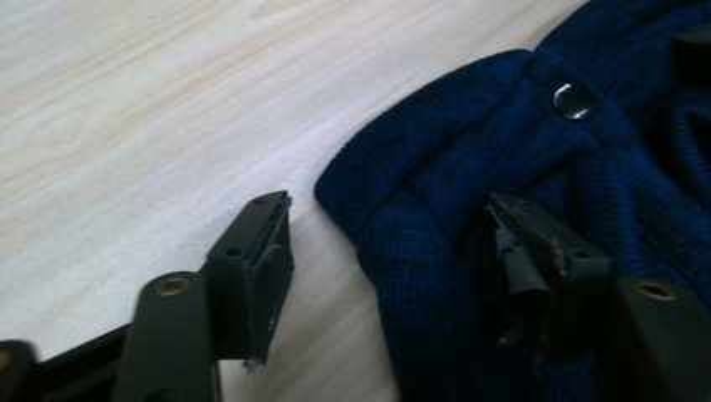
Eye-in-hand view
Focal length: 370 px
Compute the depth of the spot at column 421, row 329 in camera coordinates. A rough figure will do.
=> The camera is 8 centimetres from the spot at column 421, row 329.
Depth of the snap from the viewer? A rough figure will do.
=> Somewhere near 10 centimetres.
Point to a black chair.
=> This photo doesn't show any black chair.
